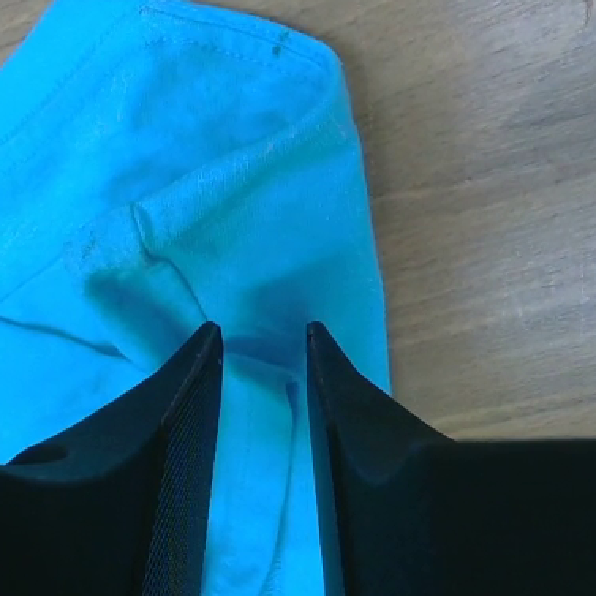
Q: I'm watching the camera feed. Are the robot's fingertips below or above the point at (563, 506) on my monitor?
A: above
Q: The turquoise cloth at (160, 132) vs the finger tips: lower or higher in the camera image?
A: higher
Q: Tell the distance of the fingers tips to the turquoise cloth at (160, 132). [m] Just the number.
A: 0.057
